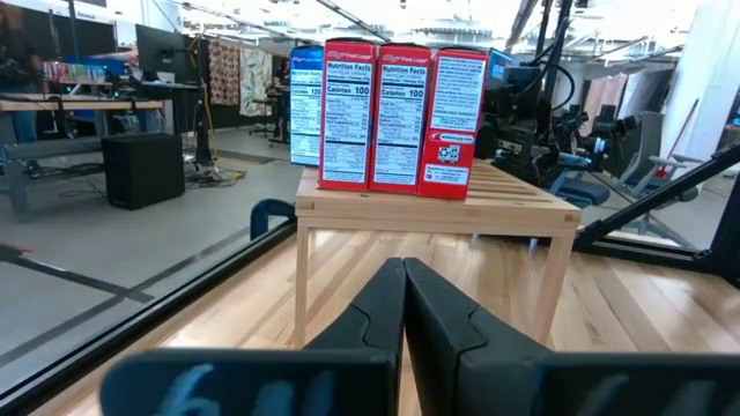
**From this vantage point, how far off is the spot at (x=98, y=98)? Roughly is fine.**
3.0 m.

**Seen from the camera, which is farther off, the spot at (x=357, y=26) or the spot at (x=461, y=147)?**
The spot at (x=357, y=26).

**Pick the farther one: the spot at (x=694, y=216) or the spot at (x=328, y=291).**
The spot at (x=694, y=216).

